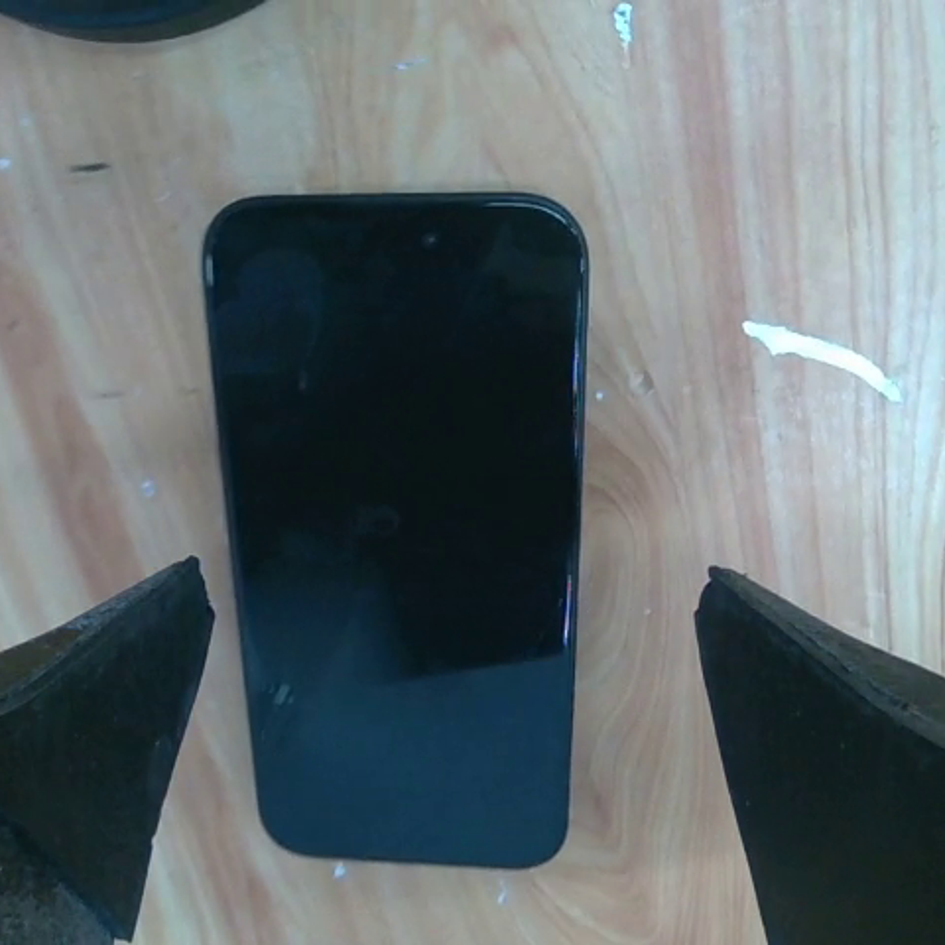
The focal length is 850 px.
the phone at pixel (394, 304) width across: 0.07 m
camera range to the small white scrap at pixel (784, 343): 0.16 m
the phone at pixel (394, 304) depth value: 0.16 m
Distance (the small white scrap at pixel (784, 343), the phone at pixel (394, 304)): 0.07 m
